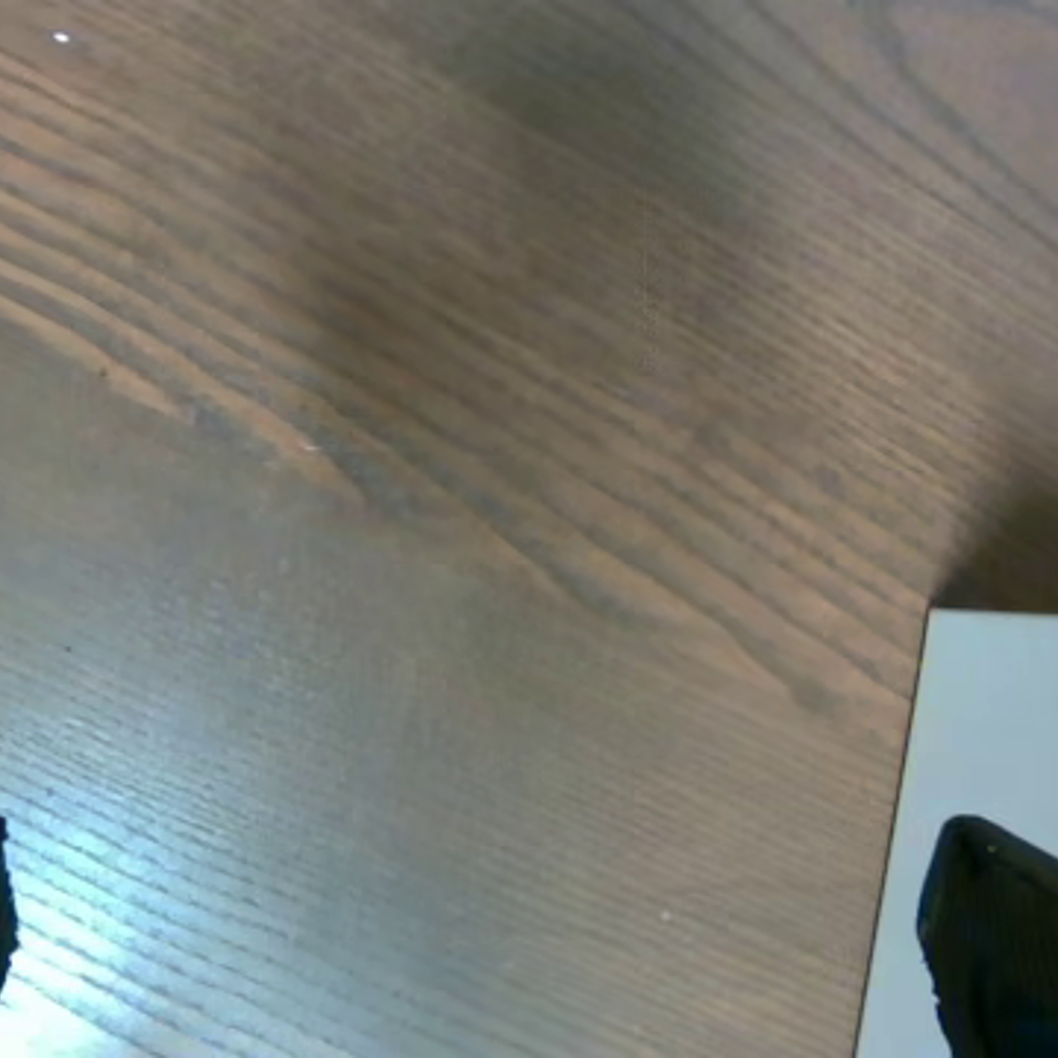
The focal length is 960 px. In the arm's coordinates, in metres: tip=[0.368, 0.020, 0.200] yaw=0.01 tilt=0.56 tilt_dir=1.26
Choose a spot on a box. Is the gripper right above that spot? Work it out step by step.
Box: at (1050, 692)
Where the gripper would land: (320, 687)
Gap right in the image ≈ 0.209 m
Gap up in the image ≈ 0.002 m
Image right, in the arm's axes = (cos(yaw), sin(yaw)) = (cos(0.01), sin(0.01)) = (1.000, 0.010)
Image up, in the arm's axes = (-sin(yaw), cos(yaw)) = (-0.010, 1.000)
Move = gap right × image right + gap up × image up = 0.209 × (1.000, 0.010) + 0.002 × (-0.010, 1.000) = (0.209, 0.004) m
Goal = tip + move = (0.368, 0.020) + (0.209, 0.004) = (0.577, 0.024) m
Distance to move = √(0.209² + 0.004²) = 0.209 m
Lined up (within 0.02 m)? 0.209 ≥ 0.02, so no
